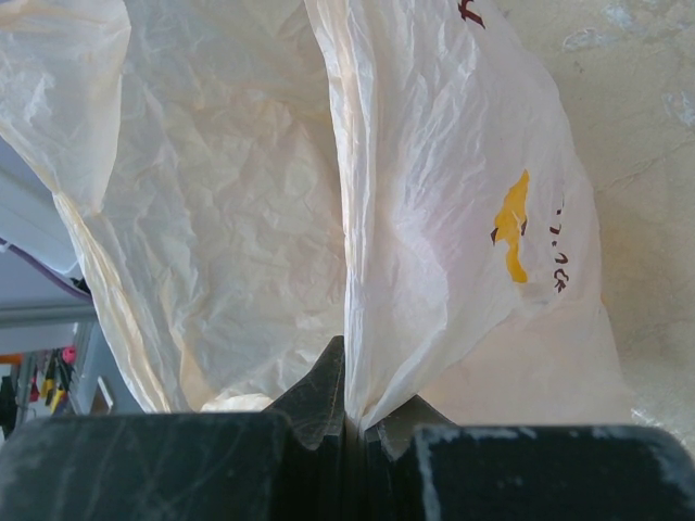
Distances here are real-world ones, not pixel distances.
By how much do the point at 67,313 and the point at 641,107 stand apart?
36.57 inches

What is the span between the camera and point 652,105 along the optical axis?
0.887 ft

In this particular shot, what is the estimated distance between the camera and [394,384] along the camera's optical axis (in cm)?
9.2

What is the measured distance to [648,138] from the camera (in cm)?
27.2

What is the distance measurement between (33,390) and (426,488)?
5.827 ft

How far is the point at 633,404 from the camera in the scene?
0.276 meters

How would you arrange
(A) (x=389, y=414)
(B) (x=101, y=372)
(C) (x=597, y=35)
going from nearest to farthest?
1. (A) (x=389, y=414)
2. (C) (x=597, y=35)
3. (B) (x=101, y=372)

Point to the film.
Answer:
(434,217)

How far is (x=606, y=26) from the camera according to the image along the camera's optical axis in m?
0.288

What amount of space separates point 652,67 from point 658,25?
24mm

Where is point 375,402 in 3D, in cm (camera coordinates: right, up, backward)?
(0.5, -2.8, -9.1)

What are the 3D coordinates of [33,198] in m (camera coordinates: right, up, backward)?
(-0.310, 0.061, -0.470)

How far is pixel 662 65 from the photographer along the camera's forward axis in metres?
0.266

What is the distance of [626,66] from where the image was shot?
11.01 inches

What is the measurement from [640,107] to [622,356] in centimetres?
15.0

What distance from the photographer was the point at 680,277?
0.854 feet

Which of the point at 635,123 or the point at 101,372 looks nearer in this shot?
the point at 635,123

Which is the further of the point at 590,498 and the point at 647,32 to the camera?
the point at 647,32
